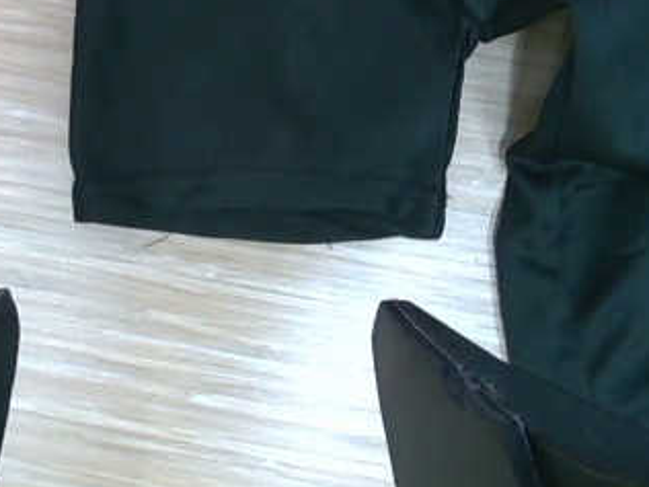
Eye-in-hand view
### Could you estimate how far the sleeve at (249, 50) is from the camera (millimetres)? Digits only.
289

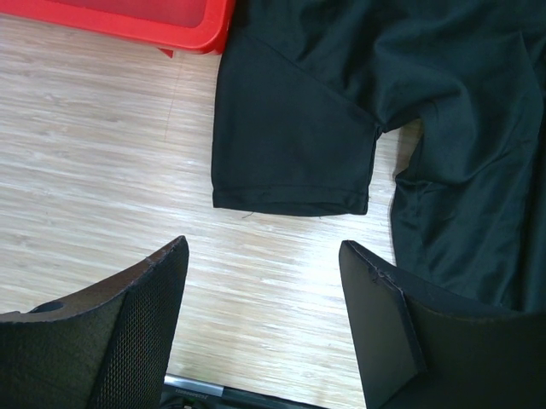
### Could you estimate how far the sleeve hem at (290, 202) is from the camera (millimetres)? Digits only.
297

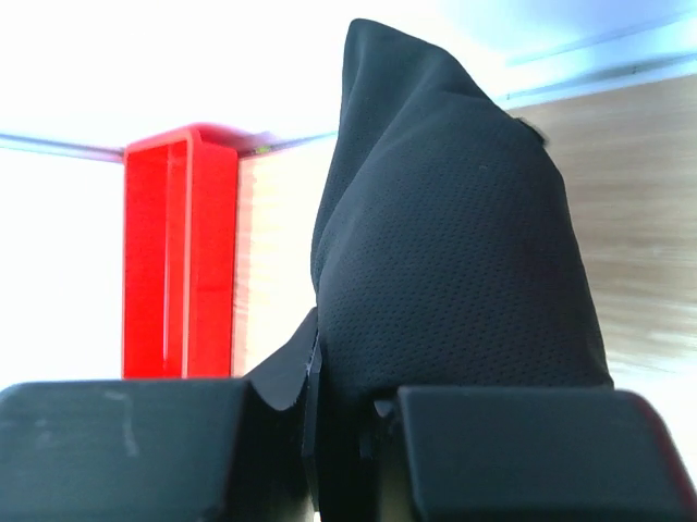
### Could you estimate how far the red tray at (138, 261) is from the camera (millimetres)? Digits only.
775

